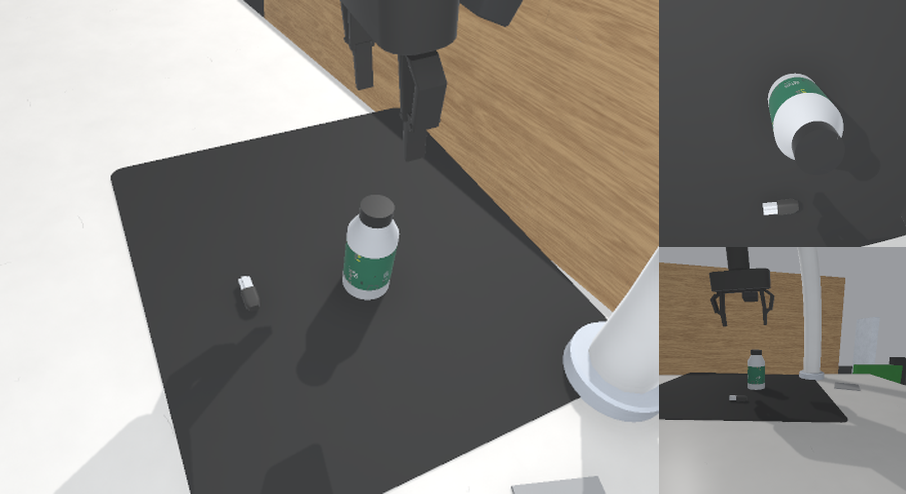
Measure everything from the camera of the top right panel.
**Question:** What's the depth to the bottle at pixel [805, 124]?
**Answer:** Looks like 6.7 inches.

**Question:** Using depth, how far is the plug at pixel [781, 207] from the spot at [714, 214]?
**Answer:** It's about 3.0 inches.

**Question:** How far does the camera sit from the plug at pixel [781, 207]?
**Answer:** 11.5 inches.

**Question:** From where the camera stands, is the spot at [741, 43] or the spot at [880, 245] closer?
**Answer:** Should be the spot at [741, 43].

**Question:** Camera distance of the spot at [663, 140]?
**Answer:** Approximately 10.3 inches.

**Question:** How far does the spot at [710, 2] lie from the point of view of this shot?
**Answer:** Estimated at 8.7 inches.

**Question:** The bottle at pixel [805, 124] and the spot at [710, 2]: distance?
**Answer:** The distance is about 5.4 inches.

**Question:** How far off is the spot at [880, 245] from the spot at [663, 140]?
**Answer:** ~12.1 inches

